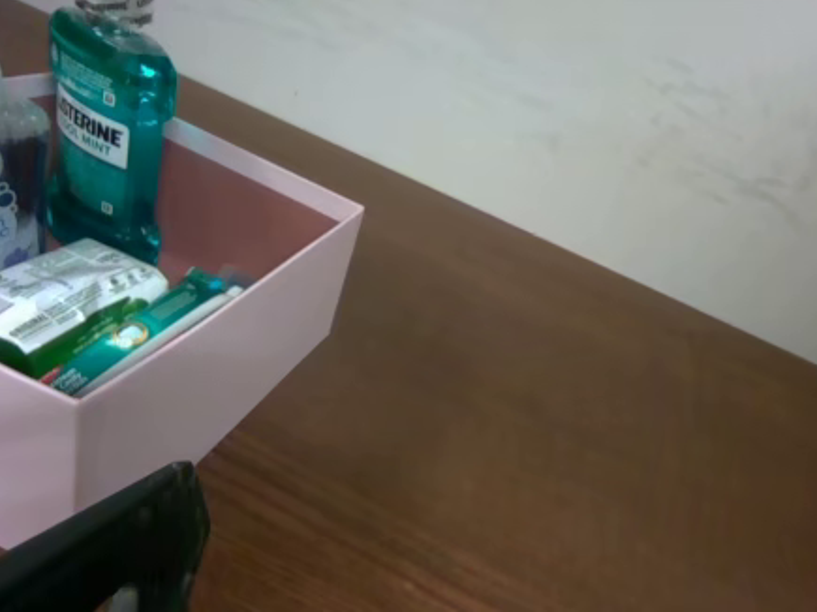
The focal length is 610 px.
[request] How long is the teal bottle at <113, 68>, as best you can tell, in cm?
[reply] 12.2
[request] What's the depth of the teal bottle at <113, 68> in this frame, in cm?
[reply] 29.5
